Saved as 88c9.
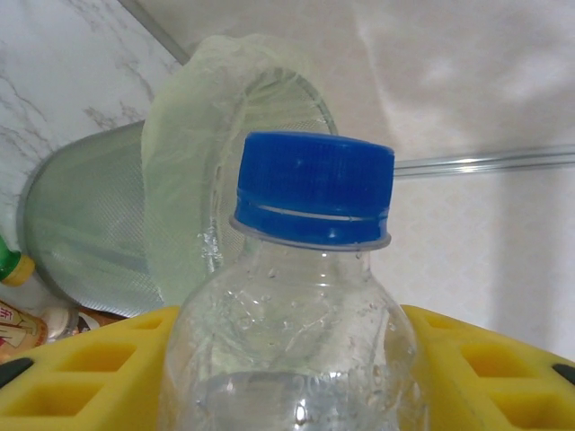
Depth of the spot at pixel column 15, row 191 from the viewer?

~0.363 m

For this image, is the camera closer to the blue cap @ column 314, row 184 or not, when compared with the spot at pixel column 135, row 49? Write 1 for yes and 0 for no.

1

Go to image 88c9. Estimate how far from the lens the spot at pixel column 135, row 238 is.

~0.261 m

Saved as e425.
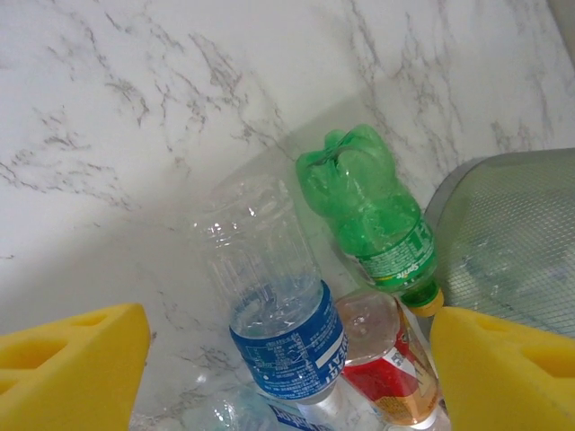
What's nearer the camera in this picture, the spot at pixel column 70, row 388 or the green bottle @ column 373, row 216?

the spot at pixel column 70, row 388

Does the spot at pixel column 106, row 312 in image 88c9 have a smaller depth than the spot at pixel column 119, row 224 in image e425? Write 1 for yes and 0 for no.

0

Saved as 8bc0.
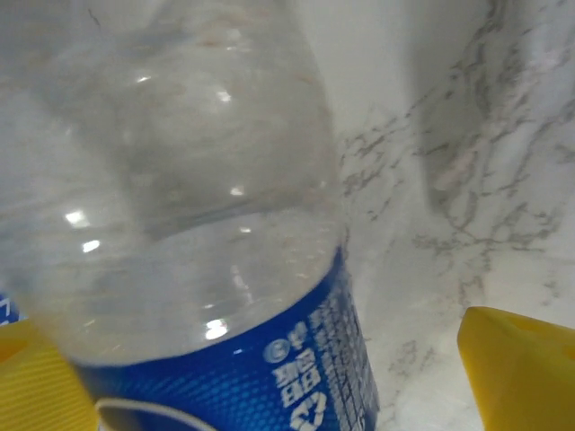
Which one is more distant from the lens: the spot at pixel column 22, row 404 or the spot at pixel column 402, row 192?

the spot at pixel column 402, row 192

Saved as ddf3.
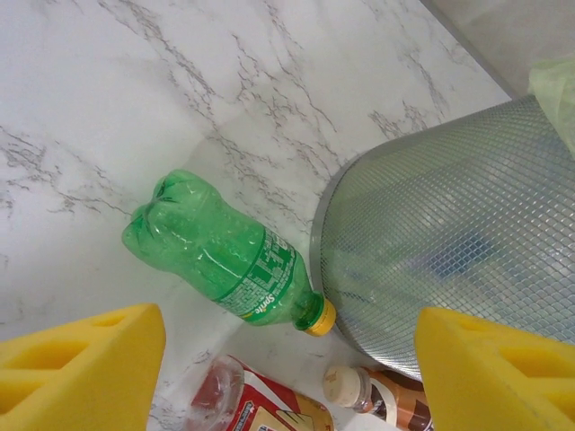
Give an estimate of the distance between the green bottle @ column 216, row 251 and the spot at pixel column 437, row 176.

~0.141 m

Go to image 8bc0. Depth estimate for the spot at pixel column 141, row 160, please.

~0.100 m

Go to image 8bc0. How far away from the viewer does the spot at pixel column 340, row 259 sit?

~0.101 m

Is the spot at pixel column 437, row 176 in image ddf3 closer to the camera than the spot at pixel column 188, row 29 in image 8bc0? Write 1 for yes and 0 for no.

0

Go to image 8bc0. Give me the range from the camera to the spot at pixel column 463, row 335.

~0.092 m

